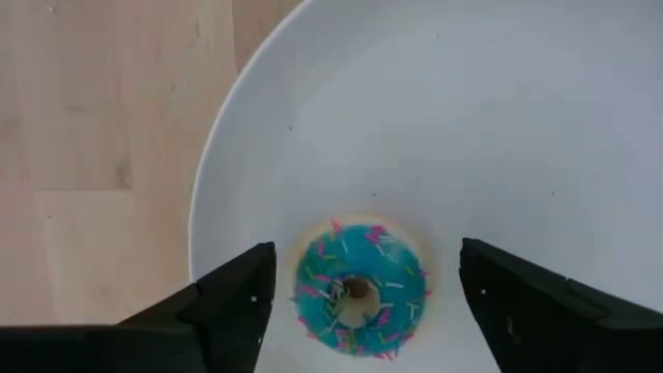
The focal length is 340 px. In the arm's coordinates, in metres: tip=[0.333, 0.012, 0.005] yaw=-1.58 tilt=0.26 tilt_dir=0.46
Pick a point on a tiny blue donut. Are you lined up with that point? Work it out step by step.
Tiny blue donut: pixel (356, 290)
Where the gripper would land: (365, 247)
Error right in the image ≈ -0.002 m
Error up in the image ≈ -0.012 m
Image right, in the arm's axes = (cos(yaw), sin(yaw)) = (cos(-1.58), sin(-1.58)) = (-0.009, -1.000)
Image up, in the arm's axes = (-sin(yaw), cos(yaw)) = (1.000, -0.009)
Move = error right × image right + error up × image up = -0.002 × (-0.009, -1.000) + (-0.012) × (1.000, -0.009) = (-0.012, 0.002) m
Goal = tip + move = (0.333, 0.012) + (-0.012, 0.002) = (0.321, 0.014) m
Distance to move = √((-0.012)² + 0.002²) = 0.012 m
Lined up (within 0.02 m)? 0.012 < 0.02, so yes
